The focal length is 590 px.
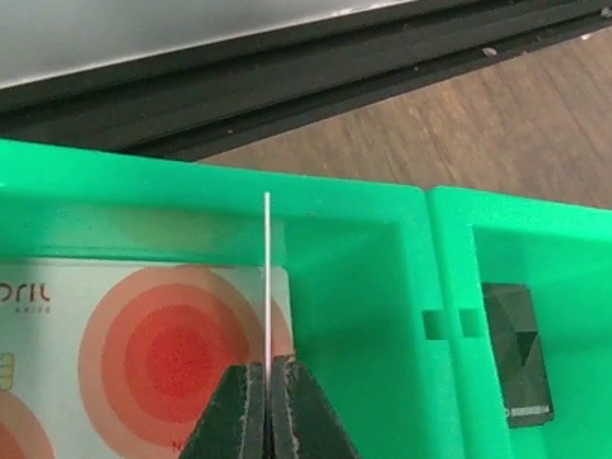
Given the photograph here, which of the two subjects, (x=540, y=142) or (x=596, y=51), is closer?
(x=540, y=142)

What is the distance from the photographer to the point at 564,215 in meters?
0.175

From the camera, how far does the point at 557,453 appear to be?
24.5 centimetres

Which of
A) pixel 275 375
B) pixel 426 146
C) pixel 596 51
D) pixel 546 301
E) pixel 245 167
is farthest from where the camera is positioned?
pixel 596 51

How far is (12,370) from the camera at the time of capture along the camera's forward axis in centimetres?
14.2

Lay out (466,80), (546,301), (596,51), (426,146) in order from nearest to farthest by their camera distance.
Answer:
1. (546,301)
2. (426,146)
3. (466,80)
4. (596,51)

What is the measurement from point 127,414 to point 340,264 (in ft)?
0.227

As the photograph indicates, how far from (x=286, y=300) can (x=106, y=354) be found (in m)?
0.056

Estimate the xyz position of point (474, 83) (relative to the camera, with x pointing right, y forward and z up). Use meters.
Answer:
(0.085, 0.298, 0.074)

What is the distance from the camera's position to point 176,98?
26.2cm

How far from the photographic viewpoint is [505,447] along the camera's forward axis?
0.458 ft

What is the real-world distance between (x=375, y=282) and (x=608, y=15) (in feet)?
1.247

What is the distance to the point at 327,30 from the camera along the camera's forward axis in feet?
1.021

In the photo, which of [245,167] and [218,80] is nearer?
[245,167]

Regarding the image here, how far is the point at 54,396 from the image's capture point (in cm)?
14.5

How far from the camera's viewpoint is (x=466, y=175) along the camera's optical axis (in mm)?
278

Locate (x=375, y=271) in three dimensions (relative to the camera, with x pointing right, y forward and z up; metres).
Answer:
(0.017, 0.153, -0.010)

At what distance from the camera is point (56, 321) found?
0.149 meters

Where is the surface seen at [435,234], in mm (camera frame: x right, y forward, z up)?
(32, 151, -1)

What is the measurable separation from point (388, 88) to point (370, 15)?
62 millimetres

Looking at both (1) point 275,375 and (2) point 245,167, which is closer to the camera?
(1) point 275,375

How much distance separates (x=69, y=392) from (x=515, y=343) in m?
0.170
